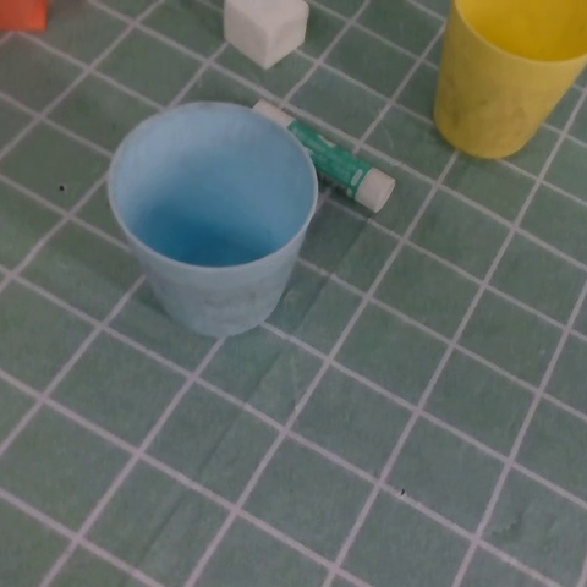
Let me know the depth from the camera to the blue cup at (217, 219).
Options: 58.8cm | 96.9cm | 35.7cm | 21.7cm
35.7cm

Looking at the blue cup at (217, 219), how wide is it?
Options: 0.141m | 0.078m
0.078m

